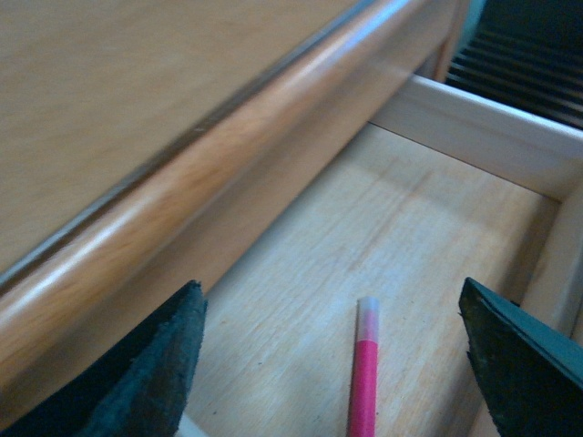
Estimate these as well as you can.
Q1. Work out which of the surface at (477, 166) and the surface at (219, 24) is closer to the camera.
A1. the surface at (219, 24)

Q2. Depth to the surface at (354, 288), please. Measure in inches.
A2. 12.1 inches

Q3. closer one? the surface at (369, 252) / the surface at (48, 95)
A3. the surface at (48, 95)

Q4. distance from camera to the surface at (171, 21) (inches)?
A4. 7.0 inches

